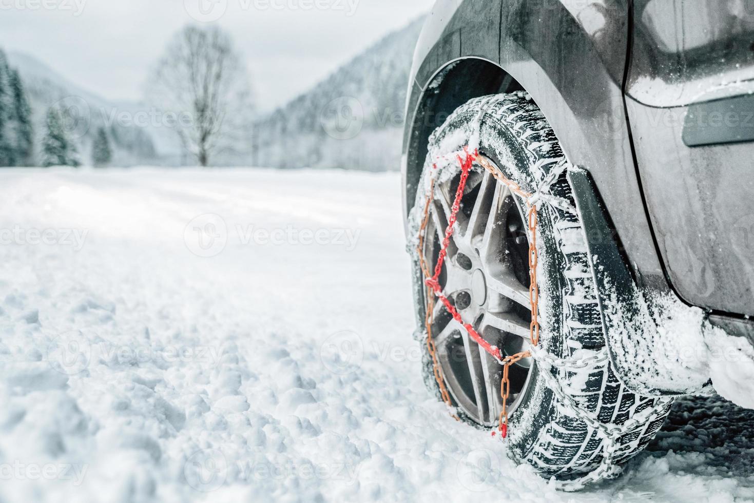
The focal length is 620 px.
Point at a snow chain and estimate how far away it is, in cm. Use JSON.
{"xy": [534, 326], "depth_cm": 112.3}
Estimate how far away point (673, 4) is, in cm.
83.3
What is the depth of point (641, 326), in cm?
93.8
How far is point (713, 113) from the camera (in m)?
0.804
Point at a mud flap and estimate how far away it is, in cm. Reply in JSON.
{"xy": [623, 305], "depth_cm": 95.5}
